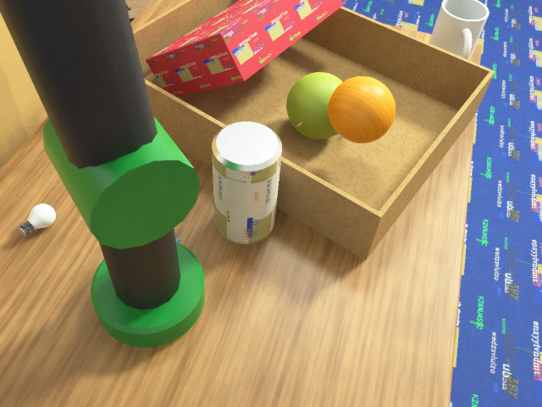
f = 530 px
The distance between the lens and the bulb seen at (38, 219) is 0.550 m.
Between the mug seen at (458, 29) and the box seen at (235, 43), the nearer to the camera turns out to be the box.
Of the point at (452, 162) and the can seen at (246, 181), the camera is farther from the point at (452, 162).
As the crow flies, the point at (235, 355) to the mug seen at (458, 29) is 0.542 m.
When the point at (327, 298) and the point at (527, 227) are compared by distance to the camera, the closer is the point at (327, 298).
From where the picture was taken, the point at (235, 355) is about 0.490 m away.
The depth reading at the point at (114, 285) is 0.463 m.
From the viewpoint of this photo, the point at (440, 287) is 0.549 m away.
